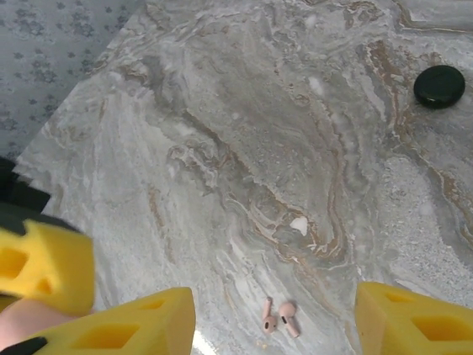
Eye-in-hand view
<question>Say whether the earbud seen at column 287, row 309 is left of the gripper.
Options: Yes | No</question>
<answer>No</answer>
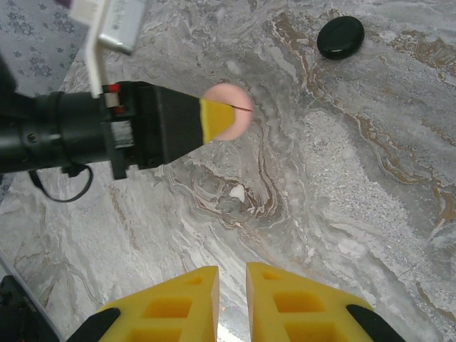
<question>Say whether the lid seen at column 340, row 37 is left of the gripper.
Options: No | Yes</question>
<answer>No</answer>
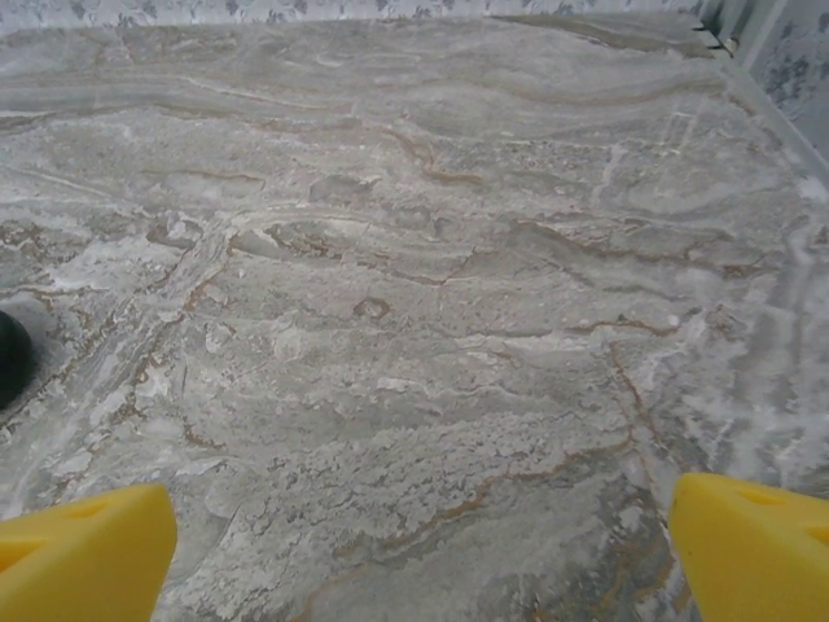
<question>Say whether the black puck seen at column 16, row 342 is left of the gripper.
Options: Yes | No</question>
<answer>Yes</answer>
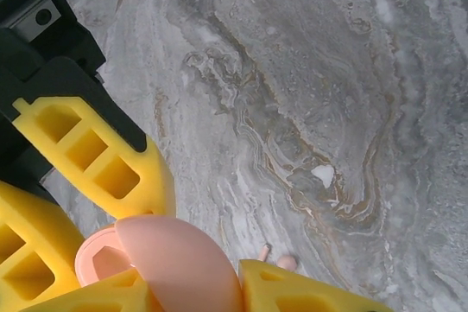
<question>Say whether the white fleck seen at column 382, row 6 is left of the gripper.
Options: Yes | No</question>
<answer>No</answer>
